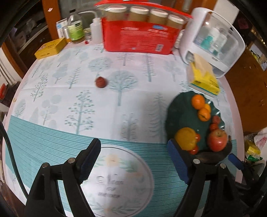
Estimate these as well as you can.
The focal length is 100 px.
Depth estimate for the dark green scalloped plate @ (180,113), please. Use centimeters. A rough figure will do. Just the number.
27
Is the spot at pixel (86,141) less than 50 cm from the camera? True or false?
True.
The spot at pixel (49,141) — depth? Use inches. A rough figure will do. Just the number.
8
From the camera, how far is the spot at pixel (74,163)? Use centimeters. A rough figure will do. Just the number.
7
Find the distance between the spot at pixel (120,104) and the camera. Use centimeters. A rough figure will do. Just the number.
27
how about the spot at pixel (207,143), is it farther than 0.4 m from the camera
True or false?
False.
